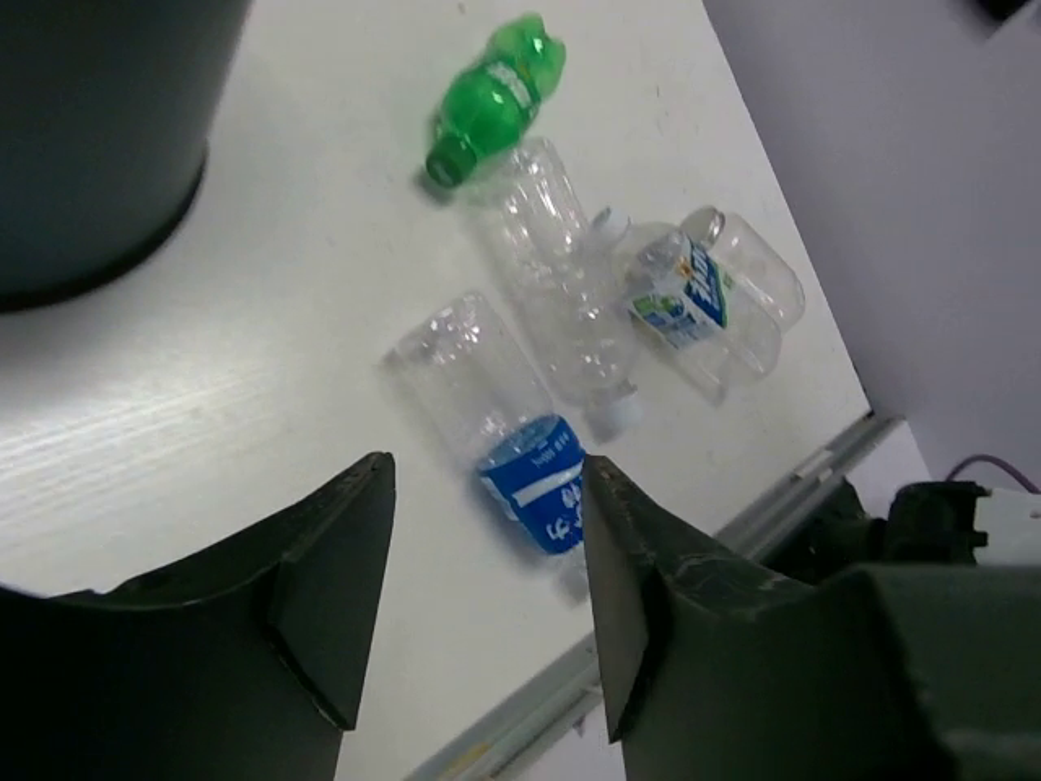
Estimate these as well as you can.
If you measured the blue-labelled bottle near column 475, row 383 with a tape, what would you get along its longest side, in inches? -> Looks like 6.8 inches.
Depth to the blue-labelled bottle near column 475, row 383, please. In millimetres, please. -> I'd estimate 435 millimetres.
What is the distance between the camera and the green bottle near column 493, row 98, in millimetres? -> About 432 millimetres.
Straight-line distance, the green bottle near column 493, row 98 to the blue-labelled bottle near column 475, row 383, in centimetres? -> About 19.4 centimetres, straight-line.
